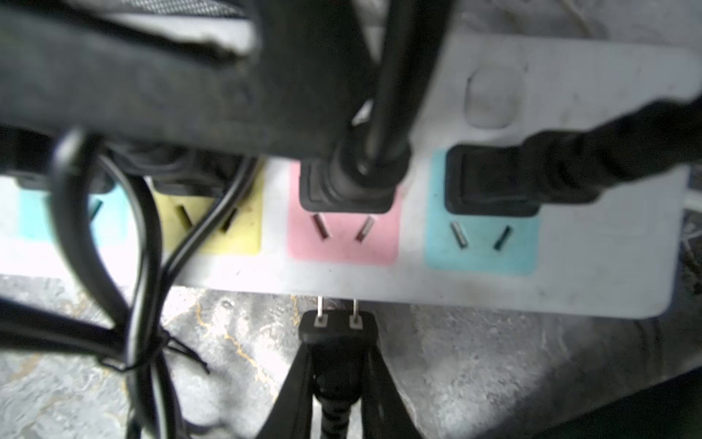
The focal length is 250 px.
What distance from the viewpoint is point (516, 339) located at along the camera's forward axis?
0.359 feet

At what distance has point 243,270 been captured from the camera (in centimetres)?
8.2

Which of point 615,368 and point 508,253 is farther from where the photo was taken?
point 615,368

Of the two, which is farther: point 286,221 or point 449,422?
point 449,422

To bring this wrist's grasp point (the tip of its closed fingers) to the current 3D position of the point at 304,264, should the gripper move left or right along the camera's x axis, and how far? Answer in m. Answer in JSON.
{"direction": "left", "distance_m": 0.017}

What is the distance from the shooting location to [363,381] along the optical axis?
0.264ft

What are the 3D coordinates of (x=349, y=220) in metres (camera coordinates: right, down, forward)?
(0.003, 0.002, 0.081)

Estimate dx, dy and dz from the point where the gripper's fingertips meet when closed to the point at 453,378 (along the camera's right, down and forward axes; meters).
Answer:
(0.046, 0.018, 0.016)

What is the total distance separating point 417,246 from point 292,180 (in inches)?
1.79

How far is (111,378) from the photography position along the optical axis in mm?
111

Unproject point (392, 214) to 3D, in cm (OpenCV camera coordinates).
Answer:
(1.8, 0.0, 8.2)

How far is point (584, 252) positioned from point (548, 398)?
7.4cm

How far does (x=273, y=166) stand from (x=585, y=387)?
0.161 meters

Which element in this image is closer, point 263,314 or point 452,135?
point 452,135

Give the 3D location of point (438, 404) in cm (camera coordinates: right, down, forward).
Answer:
(4.5, 8.0, 11.2)

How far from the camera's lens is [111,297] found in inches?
2.44

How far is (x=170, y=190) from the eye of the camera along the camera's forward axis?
7.0 cm

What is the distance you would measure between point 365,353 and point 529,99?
0.315 feet

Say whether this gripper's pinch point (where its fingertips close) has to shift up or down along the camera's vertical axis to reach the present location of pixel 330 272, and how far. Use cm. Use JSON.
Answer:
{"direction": "up", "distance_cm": 3.3}

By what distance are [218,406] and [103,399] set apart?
5.3 cm

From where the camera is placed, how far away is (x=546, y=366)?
11.0 cm

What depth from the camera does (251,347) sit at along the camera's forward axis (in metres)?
0.110

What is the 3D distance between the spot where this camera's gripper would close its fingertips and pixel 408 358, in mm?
32

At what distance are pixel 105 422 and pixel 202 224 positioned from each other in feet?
0.383

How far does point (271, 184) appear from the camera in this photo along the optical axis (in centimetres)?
8.0
